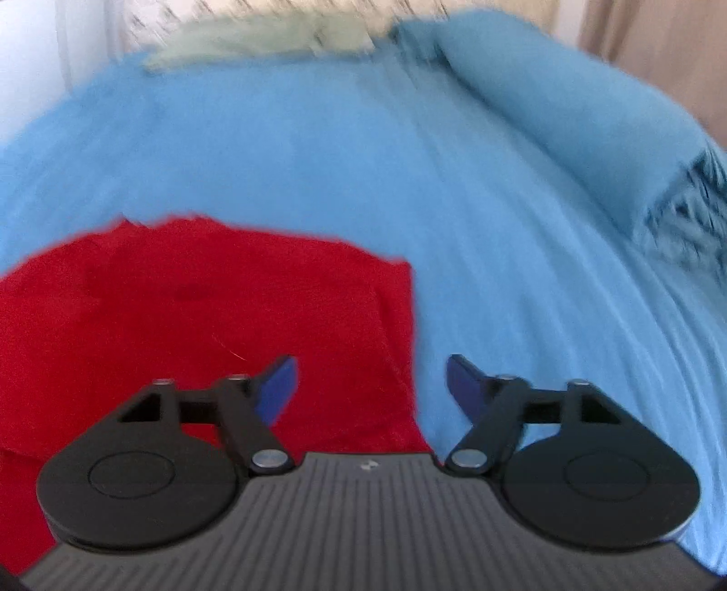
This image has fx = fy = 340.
Compared with the point at 543,326, is the point at 459,86 farther from the camera?
Yes
Compared with the point at 298,222, is the point at 400,22 farther from the camera?
Yes
Compared with the point at 397,343, is the point at 204,233 farther from the camera?
Yes
Tell me if the point at 416,281 is beyond 110 mm from the camera.
Yes
